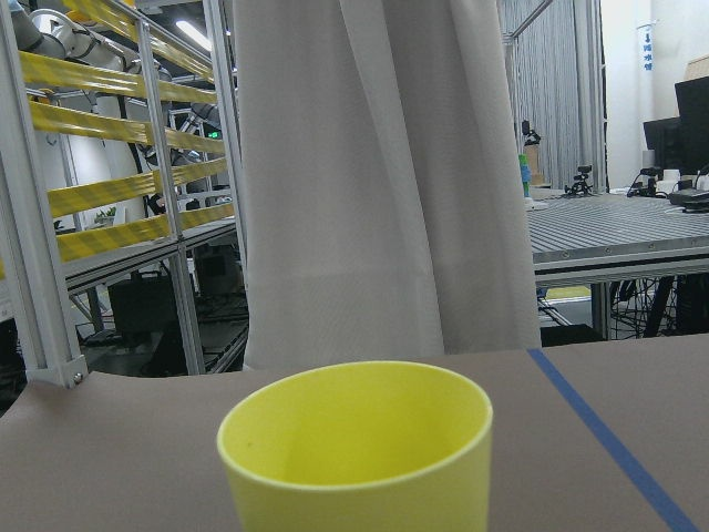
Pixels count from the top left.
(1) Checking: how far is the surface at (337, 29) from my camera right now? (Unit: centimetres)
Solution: 93.0
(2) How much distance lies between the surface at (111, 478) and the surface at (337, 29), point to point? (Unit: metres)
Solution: 0.849
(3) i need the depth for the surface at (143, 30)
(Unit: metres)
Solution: 2.050
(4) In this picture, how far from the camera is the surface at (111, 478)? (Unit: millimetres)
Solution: 296
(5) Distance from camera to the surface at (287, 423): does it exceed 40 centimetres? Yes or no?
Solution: no
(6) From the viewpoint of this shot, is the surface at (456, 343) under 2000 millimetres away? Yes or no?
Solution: yes
